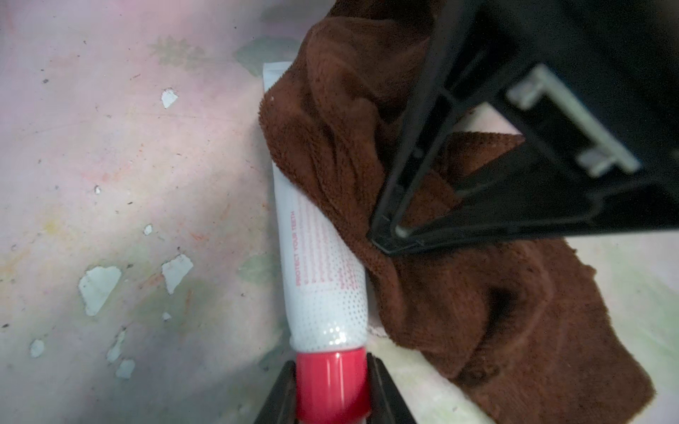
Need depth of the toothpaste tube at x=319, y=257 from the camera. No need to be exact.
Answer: 9 centimetres
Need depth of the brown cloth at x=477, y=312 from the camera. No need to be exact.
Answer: 9 centimetres
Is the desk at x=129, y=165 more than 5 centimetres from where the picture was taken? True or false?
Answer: true
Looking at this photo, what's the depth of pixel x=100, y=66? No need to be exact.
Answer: 14 centimetres
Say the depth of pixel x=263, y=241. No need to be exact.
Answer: 11 centimetres
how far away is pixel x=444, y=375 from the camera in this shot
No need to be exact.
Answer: 9 centimetres
